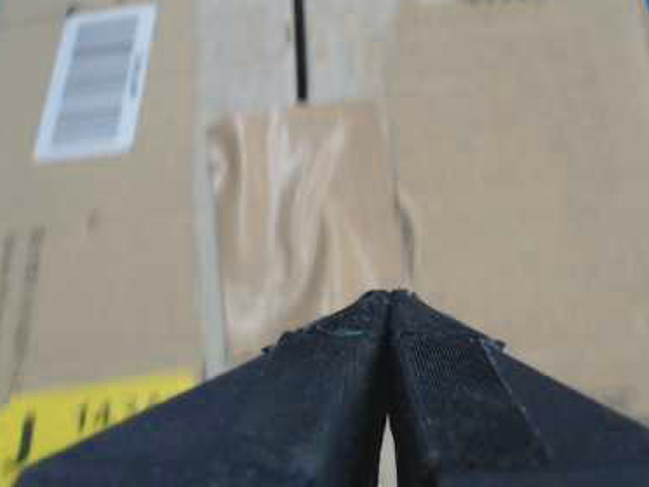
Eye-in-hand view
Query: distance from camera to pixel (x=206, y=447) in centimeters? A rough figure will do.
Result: 8
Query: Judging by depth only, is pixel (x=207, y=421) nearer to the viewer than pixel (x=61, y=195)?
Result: Yes.
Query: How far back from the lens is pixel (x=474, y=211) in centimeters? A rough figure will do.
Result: 30
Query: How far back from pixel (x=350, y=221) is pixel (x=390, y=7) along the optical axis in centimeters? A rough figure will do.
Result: 5
